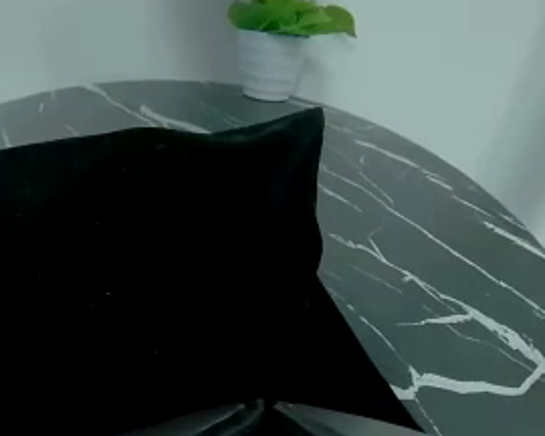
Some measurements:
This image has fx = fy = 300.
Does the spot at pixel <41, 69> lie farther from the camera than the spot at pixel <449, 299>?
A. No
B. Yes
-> B
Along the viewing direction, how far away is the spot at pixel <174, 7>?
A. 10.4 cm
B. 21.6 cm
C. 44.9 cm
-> C
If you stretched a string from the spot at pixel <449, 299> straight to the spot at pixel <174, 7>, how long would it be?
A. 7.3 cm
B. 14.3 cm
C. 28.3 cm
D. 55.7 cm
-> D
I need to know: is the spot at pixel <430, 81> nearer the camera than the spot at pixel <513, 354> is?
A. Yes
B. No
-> B
